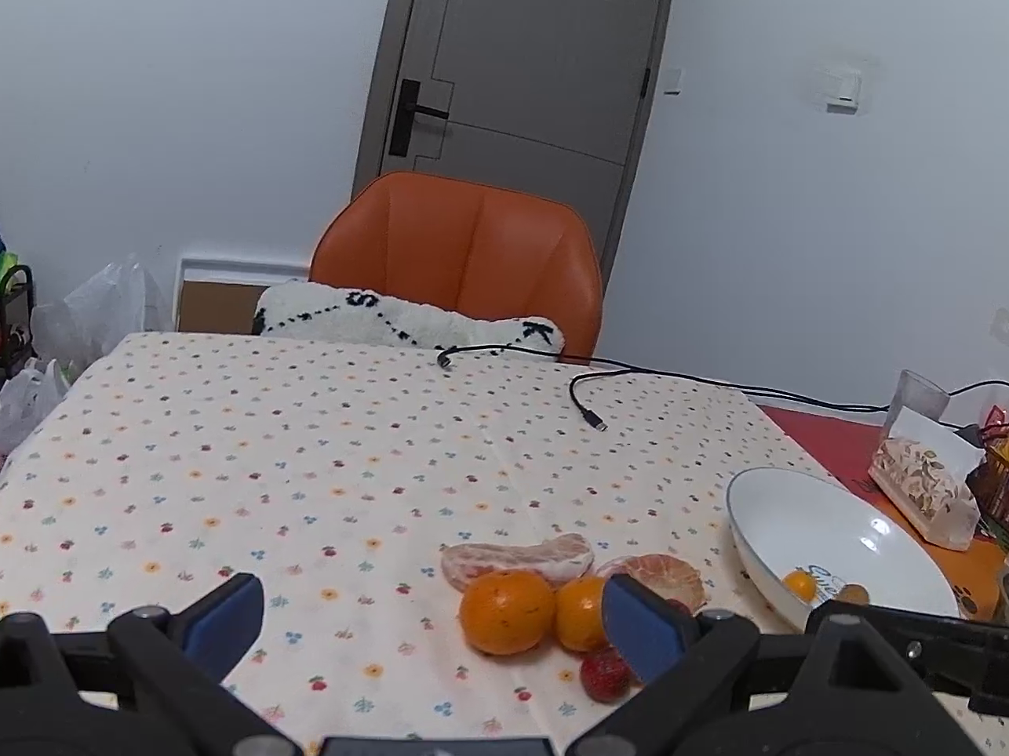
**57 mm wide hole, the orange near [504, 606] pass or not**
yes

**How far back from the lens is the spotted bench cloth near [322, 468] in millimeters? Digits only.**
367

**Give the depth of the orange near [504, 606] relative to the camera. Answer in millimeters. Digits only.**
243

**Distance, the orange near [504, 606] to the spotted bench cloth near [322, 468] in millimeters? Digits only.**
169

